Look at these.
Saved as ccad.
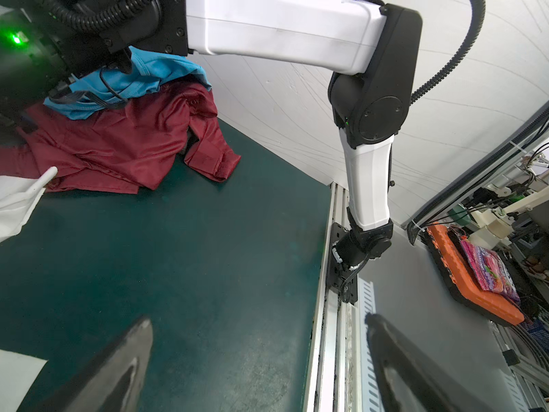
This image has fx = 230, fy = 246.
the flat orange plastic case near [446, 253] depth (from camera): 743 millimetres
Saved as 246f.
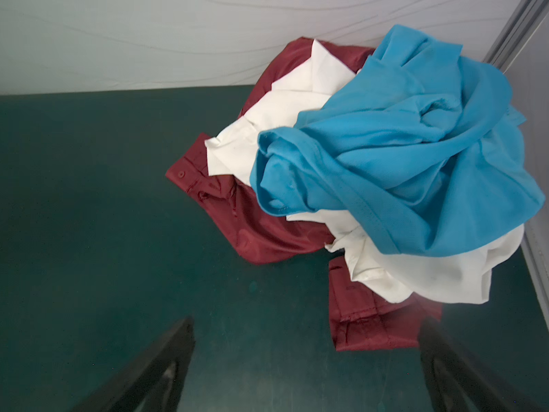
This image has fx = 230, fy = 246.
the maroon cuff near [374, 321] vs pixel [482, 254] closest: Pixel [482, 254]
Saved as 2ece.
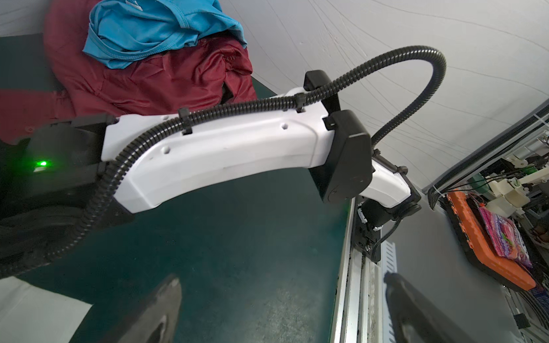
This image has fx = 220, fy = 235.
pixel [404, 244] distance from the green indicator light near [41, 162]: 647 millimetres
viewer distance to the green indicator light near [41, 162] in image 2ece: 147 millimetres
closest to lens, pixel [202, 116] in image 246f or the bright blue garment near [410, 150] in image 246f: The bright blue garment near [410, 150] in image 246f
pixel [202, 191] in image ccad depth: 489 millimetres
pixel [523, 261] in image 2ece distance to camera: 612 millimetres
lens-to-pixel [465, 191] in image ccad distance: 723 millimetres
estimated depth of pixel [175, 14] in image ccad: 191 millimetres
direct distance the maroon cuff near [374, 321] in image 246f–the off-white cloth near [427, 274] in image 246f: 138 millimetres
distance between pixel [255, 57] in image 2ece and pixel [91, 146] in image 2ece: 675 millimetres
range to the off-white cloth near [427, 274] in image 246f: 178 millimetres
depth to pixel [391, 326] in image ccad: 90 millimetres
